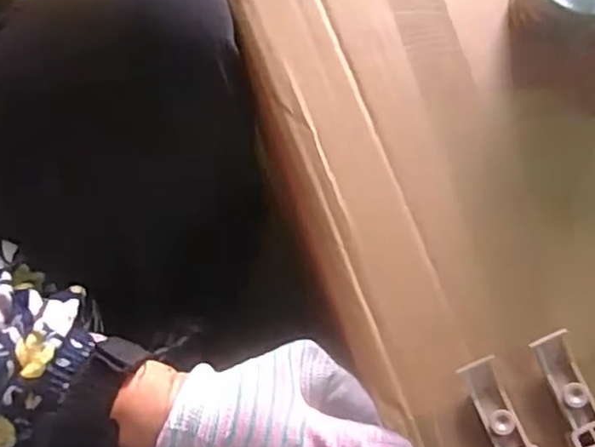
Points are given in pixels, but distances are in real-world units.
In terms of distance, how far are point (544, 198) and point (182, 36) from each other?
206 mm

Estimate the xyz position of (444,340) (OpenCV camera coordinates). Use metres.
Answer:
(0.073, 0.058, 0.320)

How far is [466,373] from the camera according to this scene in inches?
12.48

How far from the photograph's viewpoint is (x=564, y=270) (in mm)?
339

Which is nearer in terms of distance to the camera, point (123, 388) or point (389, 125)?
point (123, 388)

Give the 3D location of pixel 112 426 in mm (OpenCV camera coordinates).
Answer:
(-85, 94, 309)

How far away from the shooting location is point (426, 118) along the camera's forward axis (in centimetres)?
35.9

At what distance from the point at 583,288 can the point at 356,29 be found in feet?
0.603

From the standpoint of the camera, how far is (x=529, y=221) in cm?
34.9

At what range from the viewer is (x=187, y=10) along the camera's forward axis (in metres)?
0.347

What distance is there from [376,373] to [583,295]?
11.6cm

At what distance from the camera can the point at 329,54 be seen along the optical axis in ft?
1.192

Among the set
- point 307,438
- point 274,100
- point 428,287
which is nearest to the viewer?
point 307,438

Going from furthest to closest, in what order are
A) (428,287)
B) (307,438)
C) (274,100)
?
(274,100) > (428,287) > (307,438)

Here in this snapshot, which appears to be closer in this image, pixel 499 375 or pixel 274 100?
pixel 499 375

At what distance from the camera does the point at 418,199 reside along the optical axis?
355mm

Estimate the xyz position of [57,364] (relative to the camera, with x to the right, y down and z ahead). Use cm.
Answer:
(-10.8, 6.5, 31.0)

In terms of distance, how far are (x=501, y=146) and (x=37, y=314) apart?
0.815 feet

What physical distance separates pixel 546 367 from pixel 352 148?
14.7 cm

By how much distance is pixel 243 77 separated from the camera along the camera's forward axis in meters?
0.369

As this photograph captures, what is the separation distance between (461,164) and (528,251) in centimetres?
5.9

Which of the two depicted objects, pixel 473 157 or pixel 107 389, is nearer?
pixel 107 389

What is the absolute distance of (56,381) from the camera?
0.308 meters
